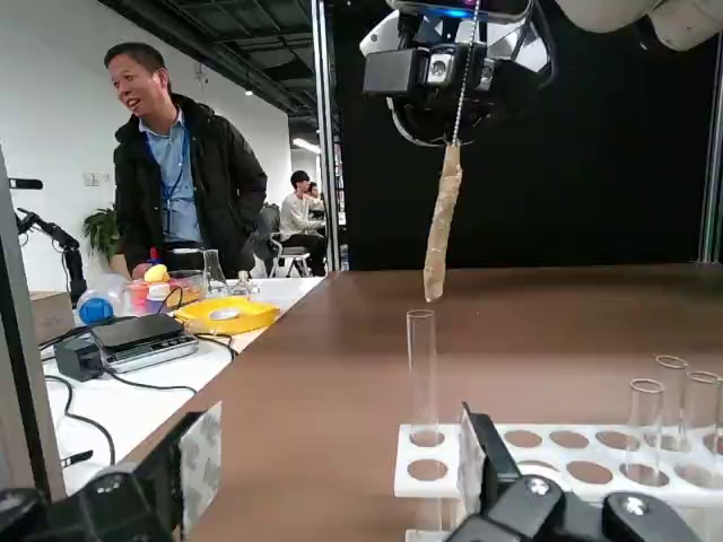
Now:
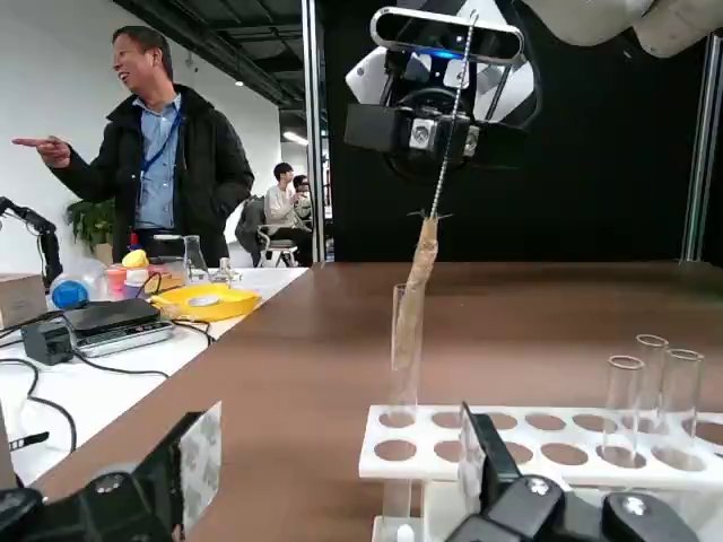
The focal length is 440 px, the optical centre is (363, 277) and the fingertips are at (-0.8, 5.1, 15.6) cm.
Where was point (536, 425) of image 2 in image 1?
[560, 442]
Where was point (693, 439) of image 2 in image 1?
[715, 457]
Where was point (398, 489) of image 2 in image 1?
[428, 504]
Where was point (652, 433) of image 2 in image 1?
[674, 450]
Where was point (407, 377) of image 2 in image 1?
[428, 391]
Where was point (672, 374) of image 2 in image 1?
[692, 391]
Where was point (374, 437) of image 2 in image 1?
[406, 457]
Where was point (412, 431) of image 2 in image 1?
[442, 451]
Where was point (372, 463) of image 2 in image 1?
[405, 483]
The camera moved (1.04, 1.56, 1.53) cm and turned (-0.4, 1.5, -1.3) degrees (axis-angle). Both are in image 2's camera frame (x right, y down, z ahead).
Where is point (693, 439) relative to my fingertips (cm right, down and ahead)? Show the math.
In image 1: (715, 457)
Lens distortion: small
With the camera's turn undone = (715, 457) rotated by (0.4, -1.5, 1.3) degrees = (692, 457)
Parallax in y = 457 - 439 = 18 px
Pixels from centre = 457 - 277 = 180 px
Depth = (focal length × move down - pixels from centre × move ahead) / parallax = (440 × 1.56 - 180 × 1.53) / 18 = (686.4 - 275.4) / 18 = 411 / 18 = 22.8 cm
Right of the camera ≈ 17.3 cm
Down from the camera ≈ 8.5 cm
Offset = (right, down, depth) - fingertips = (17.3, 8.5, 22.8) - (-0.8, 5.1, 15.6) = (18.1, 3.4, 7.2) cm
Between the fingers? no
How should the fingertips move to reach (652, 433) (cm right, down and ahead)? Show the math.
In image 1: (674, 450)
Lens distortion: small
With the camera's turn undone = (674, 450) rotated by (0.4, -1.5, 1.3) degrees = (652, 450)
Parallax in y = 450 - 433 = 17 px
Pixels from centre = 450 - 277 = 173 px
Depth = (focal length × move down - pixels from centre × move ahead) / parallax = (440 × 1.56 - 173 × 1.53) / 17 = (686.4 - 264.69) / 17 = 421.71 / 17 = 24.8 cm
Right of the camera ≈ 16.5 cm
Down from the camera ≈ 8.9 cm
Offset = (right, down, depth) - fingertips = (16.5, 8.9, 24.8) - (-0.8, 5.1, 15.6) = (17.3, 3.8, 9.2) cm
Between the fingers? no
